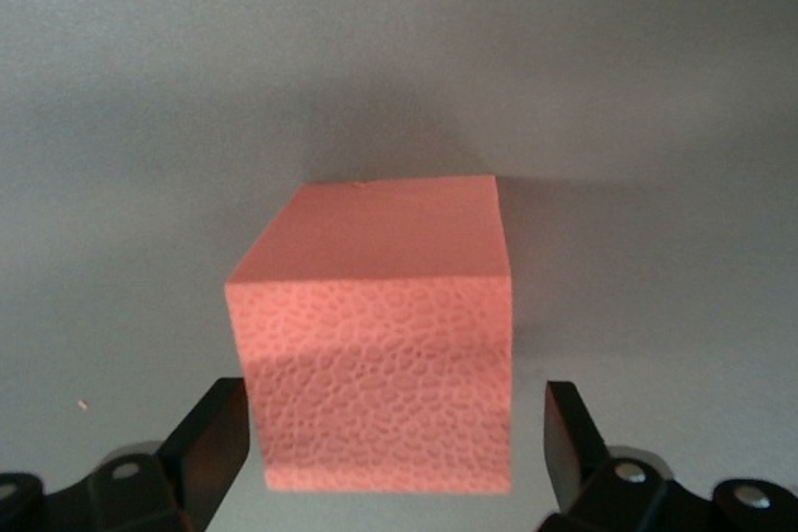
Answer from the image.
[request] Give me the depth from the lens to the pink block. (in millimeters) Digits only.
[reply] 118
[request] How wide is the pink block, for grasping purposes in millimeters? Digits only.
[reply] 58
